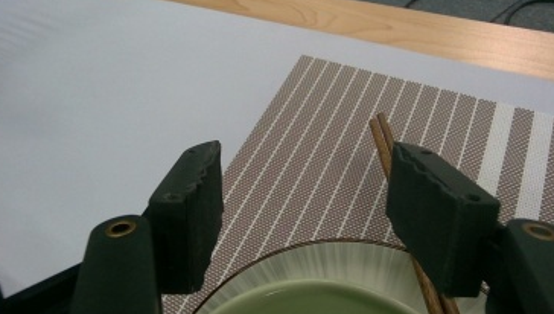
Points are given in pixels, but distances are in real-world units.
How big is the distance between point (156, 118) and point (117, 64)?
0.09 metres

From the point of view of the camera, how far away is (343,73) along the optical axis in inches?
10.40

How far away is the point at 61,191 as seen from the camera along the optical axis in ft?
0.82

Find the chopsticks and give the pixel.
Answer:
[384, 144]

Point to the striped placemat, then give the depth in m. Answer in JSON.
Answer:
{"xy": [320, 156], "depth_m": 0.228}

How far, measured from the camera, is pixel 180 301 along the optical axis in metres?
0.19

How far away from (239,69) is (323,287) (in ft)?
0.70

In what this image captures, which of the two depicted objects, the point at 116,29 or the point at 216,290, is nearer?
the point at 216,290

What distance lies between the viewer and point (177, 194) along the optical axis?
72 millimetres

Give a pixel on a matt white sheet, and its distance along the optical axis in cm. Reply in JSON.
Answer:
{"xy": [107, 80], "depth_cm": 30.7}

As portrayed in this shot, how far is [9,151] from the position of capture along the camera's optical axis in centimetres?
27.9

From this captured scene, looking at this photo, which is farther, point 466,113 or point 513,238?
point 466,113

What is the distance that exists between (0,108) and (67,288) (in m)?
0.34

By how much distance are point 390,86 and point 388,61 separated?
0.03 meters

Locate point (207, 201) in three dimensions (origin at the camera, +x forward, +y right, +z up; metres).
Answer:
(0.083, -0.017, -0.011)

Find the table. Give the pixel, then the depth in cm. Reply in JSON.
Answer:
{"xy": [410, 26], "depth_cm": 30.8}

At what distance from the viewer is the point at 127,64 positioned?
315mm

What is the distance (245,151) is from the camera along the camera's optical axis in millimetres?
240

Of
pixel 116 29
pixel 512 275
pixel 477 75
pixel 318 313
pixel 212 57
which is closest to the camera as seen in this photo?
pixel 512 275

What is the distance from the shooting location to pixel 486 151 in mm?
211

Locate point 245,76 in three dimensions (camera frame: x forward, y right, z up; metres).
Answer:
(0.281, -0.027, 0.068)
